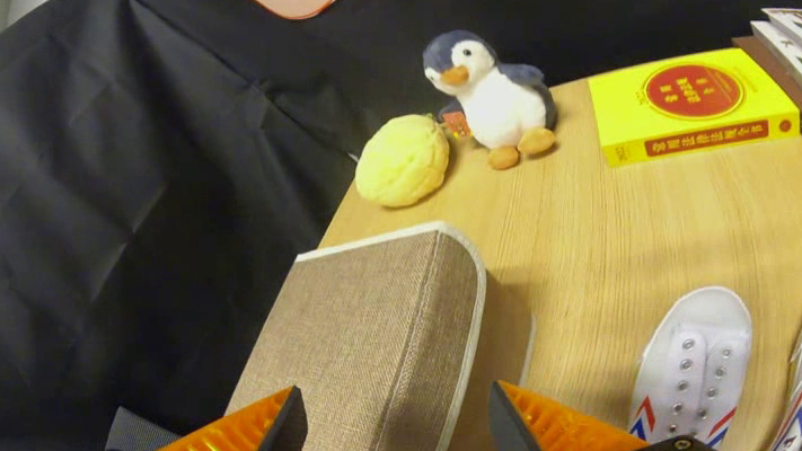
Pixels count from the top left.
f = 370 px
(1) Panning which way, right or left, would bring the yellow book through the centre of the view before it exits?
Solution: Right.
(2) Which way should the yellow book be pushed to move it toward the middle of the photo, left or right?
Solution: Left.
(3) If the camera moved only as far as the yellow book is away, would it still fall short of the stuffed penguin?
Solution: Yes.
